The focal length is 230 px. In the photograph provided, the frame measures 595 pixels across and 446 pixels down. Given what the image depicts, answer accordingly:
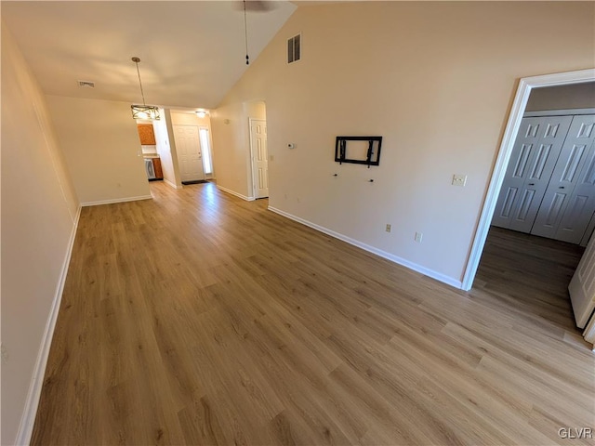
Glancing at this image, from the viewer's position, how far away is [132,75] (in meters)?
4.46

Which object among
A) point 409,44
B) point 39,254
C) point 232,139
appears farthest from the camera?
point 232,139

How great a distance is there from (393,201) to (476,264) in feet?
3.66

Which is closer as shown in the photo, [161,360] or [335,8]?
[161,360]

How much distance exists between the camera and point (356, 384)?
152 centimetres

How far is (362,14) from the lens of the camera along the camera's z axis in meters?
2.79

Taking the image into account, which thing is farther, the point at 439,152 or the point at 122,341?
the point at 439,152

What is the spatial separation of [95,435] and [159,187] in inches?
311

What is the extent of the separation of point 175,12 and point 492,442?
211 inches

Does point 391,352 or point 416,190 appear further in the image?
point 416,190

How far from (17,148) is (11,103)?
576mm

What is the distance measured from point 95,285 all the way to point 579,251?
6646 millimetres

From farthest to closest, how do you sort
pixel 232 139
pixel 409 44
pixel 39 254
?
1. pixel 232 139
2. pixel 409 44
3. pixel 39 254

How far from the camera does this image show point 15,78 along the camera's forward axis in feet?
8.71

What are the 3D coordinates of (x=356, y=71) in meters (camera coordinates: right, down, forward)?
(0.77, -1.99, 2.98)

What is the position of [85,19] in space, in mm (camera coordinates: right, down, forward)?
(-2831, -2707, 3039)

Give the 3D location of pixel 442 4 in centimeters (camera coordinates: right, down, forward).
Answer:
(139, -210, 219)

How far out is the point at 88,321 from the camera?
200cm

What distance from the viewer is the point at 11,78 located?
2506mm

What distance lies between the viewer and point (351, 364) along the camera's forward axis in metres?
1.65

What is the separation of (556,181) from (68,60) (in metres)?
8.30

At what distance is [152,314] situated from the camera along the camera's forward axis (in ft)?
6.87

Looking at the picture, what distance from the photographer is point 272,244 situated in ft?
11.6
